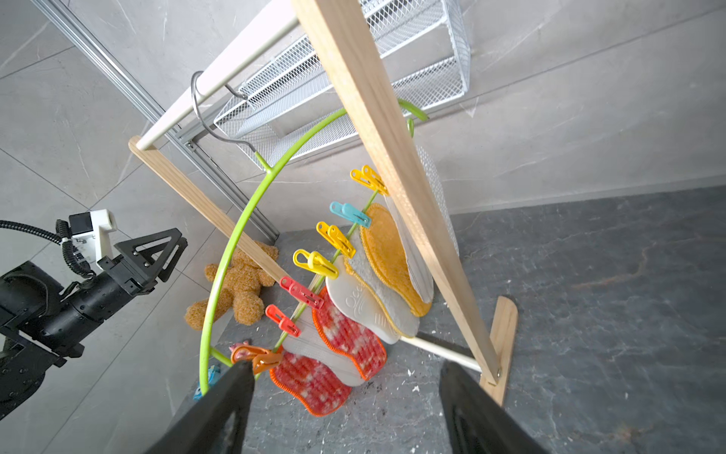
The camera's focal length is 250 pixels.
With respect to the red clip at (301, 292), the fingertips show up on the right side of the frame.
To avoid the yellow clip at (331, 232), the gripper should sidestep right.
